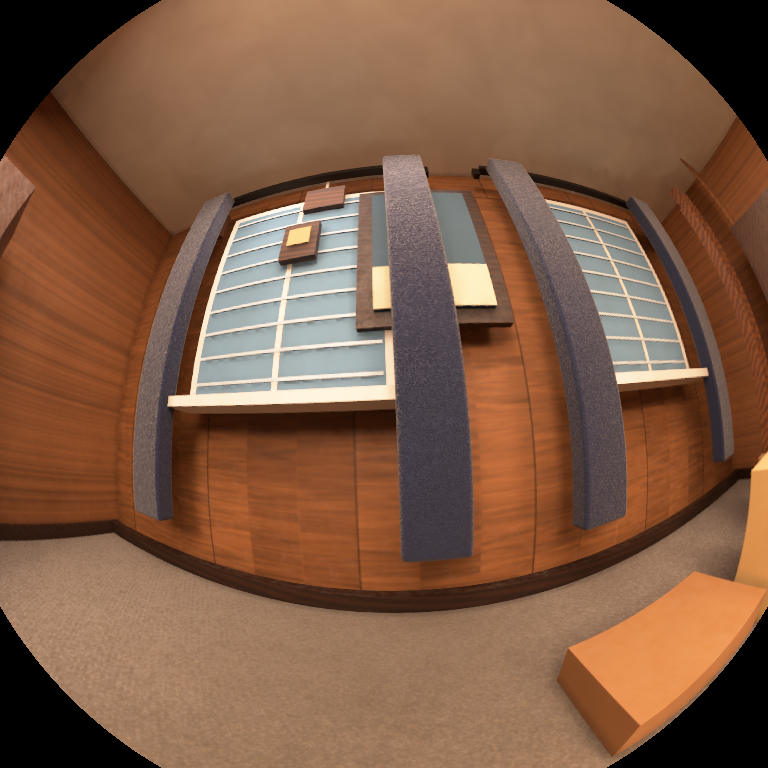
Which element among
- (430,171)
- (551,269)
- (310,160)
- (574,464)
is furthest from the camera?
(430,171)

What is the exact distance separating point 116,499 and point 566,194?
14.544 feet

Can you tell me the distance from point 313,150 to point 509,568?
9.148 ft

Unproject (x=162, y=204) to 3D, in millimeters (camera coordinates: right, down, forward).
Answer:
(-1972, -1598, 1404)

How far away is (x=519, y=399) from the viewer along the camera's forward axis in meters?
1.158

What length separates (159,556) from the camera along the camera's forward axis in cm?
95.9

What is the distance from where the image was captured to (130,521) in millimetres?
1136

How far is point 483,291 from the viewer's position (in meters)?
1.078

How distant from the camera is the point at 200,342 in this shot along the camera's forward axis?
1.236 metres

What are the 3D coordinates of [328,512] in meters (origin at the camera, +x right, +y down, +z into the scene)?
(-0.253, 0.585, 1.105)

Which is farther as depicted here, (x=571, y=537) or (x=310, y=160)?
(x=310, y=160)

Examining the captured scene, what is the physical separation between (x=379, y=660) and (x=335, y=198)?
7.339 feet

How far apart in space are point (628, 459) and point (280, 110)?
297.3 cm

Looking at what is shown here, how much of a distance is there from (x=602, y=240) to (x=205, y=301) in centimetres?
276.2

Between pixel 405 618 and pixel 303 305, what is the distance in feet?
4.891

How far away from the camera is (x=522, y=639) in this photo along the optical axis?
1.738 ft

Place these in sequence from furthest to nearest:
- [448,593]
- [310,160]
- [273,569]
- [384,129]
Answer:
1. [310,160]
2. [384,129]
3. [273,569]
4. [448,593]

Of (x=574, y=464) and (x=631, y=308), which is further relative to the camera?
(x=631, y=308)

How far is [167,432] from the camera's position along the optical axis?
96.8 centimetres

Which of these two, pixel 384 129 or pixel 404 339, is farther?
pixel 384 129

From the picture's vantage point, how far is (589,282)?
1135 millimetres

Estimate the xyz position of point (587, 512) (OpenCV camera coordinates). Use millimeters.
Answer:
(736, 465, 692)

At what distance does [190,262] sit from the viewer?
1.147m
